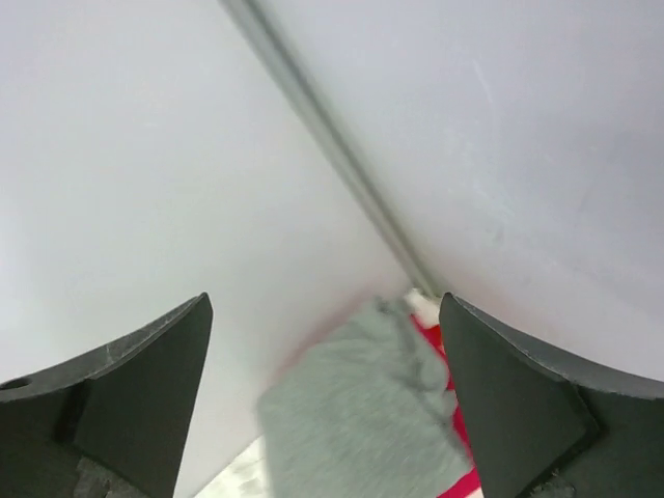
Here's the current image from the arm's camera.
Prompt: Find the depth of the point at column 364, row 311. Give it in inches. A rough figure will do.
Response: roughly 21 in

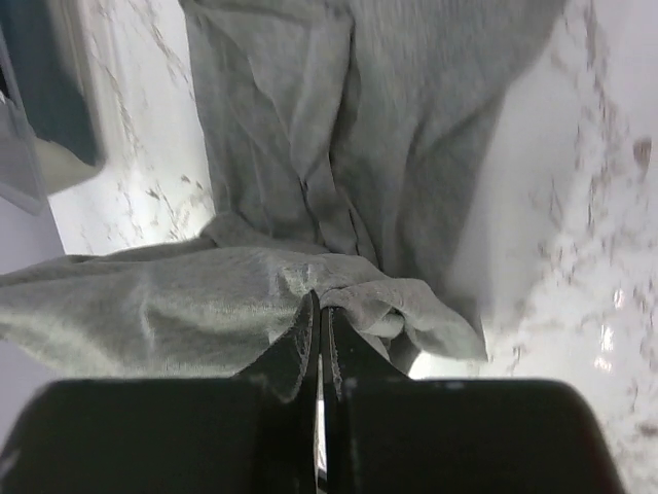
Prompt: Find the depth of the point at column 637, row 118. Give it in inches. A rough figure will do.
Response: roughly 7 in

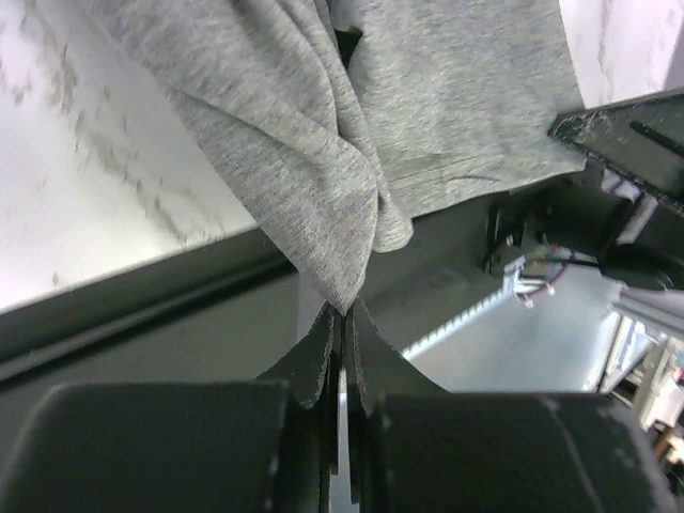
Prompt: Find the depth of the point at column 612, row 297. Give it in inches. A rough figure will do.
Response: roughly 27 in

